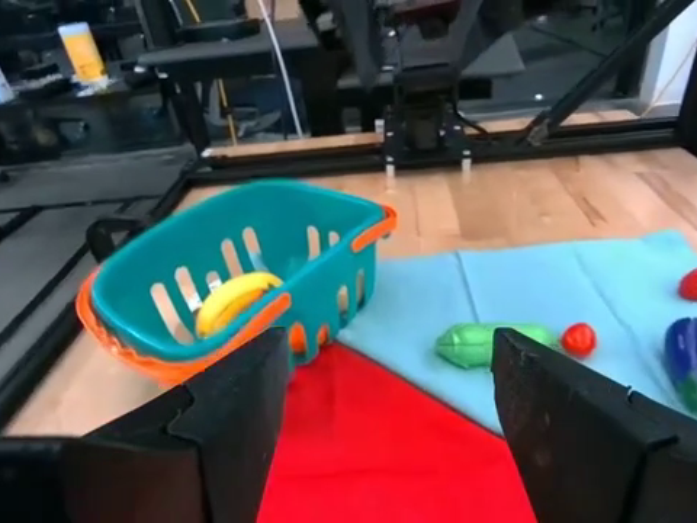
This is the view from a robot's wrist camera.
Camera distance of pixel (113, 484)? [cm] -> 3.9
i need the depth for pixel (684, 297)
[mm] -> 388
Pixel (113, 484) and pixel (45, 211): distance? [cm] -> 335.9
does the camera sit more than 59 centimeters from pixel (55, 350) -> no
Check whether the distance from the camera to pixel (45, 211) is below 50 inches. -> no
